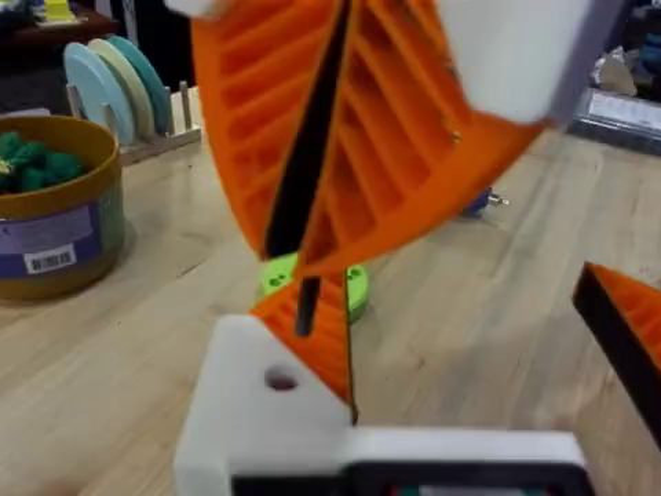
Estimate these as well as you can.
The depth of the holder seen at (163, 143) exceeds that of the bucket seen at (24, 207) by 26.8 cm.
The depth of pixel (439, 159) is 10.7 cm.
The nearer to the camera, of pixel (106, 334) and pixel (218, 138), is pixel (218, 138).
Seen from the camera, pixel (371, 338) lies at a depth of 39.0 cm.
